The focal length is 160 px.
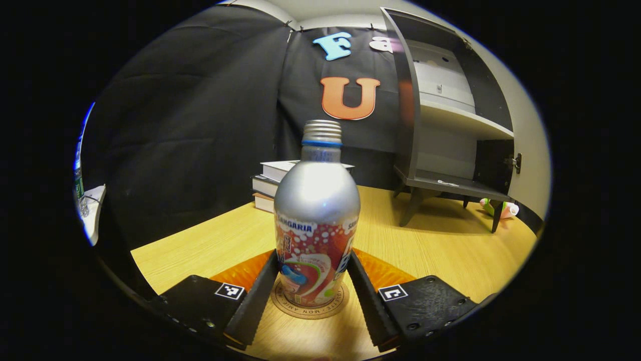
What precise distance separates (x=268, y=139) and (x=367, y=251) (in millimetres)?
707

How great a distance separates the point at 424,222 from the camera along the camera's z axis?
344 millimetres

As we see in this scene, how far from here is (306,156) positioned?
3.86 inches

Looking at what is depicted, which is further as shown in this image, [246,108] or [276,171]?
[246,108]

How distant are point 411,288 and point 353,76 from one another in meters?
0.921

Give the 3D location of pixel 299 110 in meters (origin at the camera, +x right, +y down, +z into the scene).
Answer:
(-0.097, -0.407, 0.731)

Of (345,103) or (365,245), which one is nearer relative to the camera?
(365,245)

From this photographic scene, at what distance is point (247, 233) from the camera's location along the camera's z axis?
261 millimetres

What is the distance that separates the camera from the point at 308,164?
0.096m

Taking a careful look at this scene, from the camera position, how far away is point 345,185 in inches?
3.68

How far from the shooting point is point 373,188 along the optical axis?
2.140 ft

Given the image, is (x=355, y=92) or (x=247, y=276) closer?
(x=247, y=276)

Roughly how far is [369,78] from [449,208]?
769 mm

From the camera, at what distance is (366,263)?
0.346 feet

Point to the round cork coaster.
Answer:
(306, 313)

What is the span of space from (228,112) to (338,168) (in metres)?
0.713

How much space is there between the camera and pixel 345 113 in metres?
0.686

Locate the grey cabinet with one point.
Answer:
(450, 125)

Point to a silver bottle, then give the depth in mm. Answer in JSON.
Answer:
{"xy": [316, 210], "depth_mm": 83}

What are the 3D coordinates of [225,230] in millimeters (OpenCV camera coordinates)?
(-179, 107, 256)
